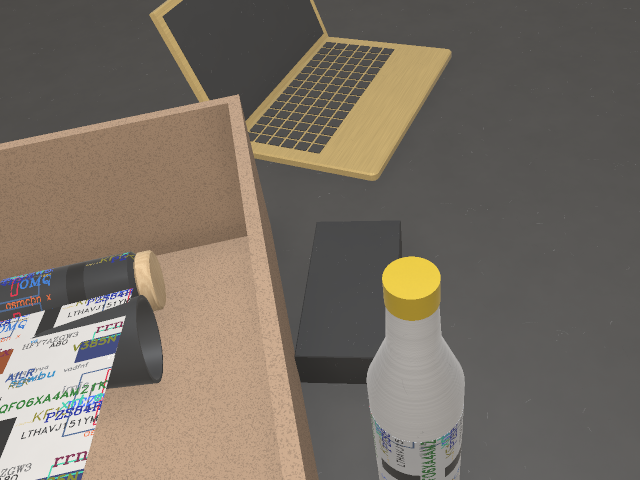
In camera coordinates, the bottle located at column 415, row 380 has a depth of 14.3 inches.
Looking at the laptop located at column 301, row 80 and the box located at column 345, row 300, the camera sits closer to the box.
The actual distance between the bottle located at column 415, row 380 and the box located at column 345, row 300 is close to 8.6 inches.
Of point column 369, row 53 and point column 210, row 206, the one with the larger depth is point column 369, row 53.
